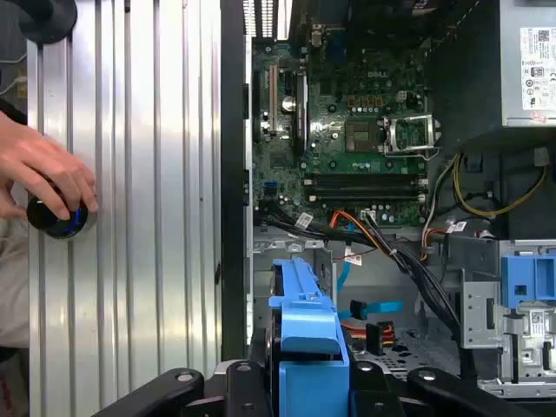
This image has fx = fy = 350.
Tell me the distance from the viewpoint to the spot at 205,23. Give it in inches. 18.8 inches
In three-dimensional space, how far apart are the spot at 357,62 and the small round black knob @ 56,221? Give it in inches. 17.1 inches
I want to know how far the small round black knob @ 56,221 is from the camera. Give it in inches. 16.5 inches
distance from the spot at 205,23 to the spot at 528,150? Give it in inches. 17.8 inches
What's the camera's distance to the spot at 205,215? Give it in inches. 18.6 inches
